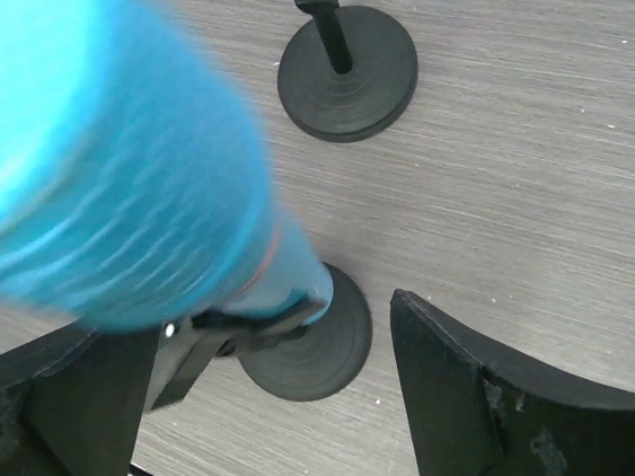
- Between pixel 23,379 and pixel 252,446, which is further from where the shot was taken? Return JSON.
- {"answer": "pixel 252,446"}
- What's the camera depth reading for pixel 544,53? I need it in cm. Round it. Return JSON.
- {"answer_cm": 38}
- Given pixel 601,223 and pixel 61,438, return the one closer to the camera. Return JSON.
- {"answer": "pixel 61,438"}
